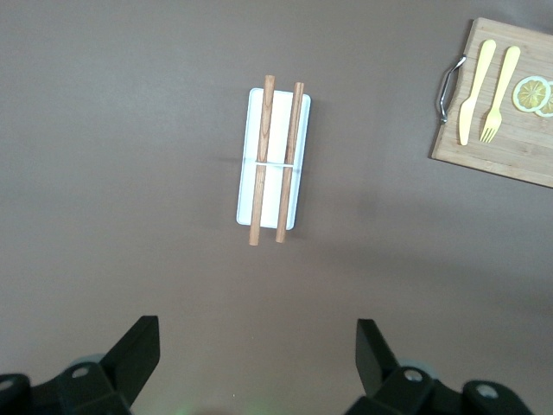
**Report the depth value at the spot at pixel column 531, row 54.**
Approx. 57.0 centimeters

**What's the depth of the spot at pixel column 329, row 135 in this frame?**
Approx. 59.4 centimeters

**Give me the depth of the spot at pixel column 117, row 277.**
Approx. 63.3 centimeters

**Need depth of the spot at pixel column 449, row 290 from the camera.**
Approx. 65.1 centimeters

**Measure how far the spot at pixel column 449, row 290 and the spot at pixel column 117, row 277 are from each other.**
Approx. 64.1 centimeters

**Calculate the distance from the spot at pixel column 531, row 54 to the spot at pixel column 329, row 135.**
Approx. 36.9 centimeters

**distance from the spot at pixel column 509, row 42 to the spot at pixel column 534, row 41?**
Approx. 4.2 centimeters

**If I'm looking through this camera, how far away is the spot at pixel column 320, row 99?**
Approx. 58.3 centimeters

